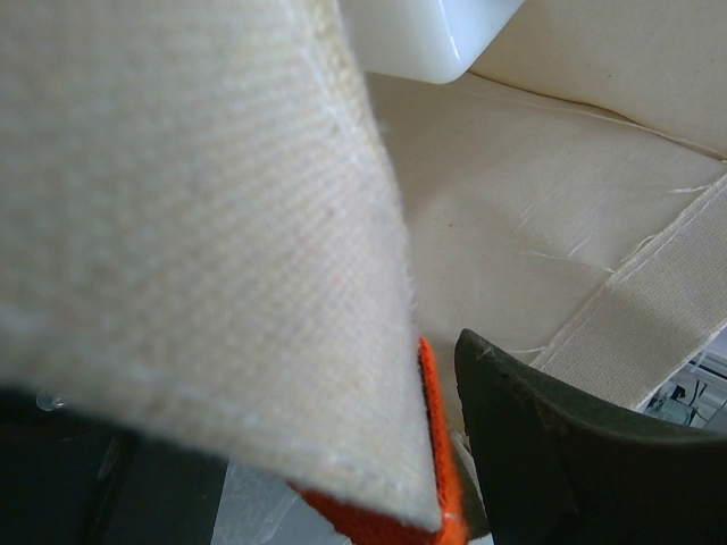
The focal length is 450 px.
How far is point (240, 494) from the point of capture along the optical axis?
1.310 feet

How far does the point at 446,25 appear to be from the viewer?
90 millimetres

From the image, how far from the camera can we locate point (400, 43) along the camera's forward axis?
0.096 m
